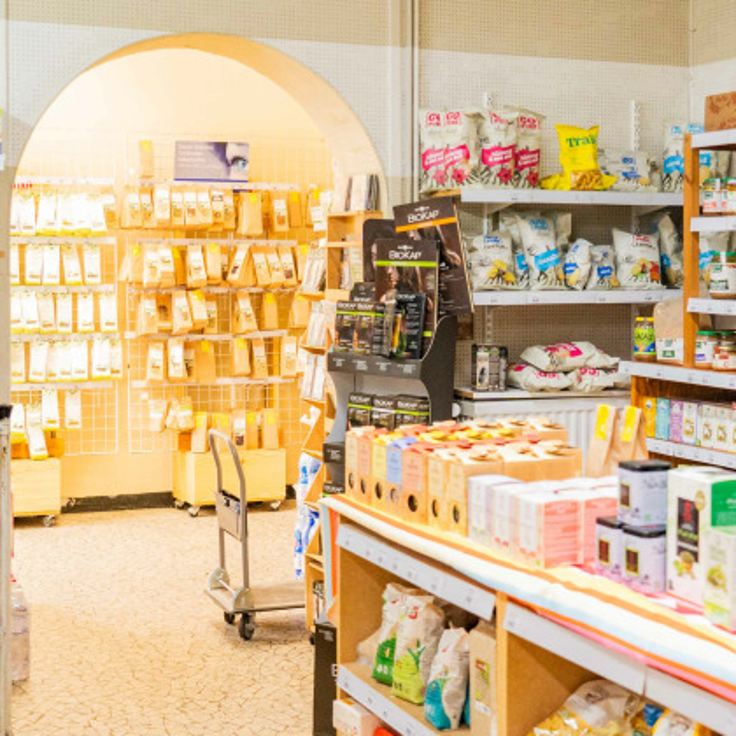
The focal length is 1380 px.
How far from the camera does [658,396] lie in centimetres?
558

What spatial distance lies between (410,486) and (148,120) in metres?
7.66

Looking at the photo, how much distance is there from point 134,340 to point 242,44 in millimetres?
4915

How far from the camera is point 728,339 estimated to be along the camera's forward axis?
5.04m

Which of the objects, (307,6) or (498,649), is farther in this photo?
(307,6)

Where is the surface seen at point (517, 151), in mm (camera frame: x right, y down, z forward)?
(614, -885, 5656)

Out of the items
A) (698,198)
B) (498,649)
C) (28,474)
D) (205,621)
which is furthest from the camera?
(28,474)

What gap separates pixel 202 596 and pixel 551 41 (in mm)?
3642

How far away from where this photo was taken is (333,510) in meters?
3.64

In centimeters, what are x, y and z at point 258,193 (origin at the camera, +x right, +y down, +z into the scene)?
(-80, -128, 1029)

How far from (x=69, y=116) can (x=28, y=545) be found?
3149 millimetres

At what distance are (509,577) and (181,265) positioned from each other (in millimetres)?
7656

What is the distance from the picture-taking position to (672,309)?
539cm

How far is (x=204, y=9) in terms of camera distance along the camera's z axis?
5.46 metres

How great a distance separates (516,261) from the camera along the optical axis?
5688 mm

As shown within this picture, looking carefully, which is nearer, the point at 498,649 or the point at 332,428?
the point at 498,649

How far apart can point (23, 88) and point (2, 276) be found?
698mm

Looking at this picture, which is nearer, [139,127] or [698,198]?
[698,198]

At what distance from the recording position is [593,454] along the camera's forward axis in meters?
3.99

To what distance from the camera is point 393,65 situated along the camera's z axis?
577cm

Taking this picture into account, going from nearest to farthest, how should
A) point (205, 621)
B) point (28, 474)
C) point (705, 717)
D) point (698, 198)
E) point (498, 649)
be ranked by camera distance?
point (705, 717)
point (498, 649)
point (698, 198)
point (205, 621)
point (28, 474)

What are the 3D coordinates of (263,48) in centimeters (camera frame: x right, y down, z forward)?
(-41, -128, 561)

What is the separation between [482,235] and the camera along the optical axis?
222 inches
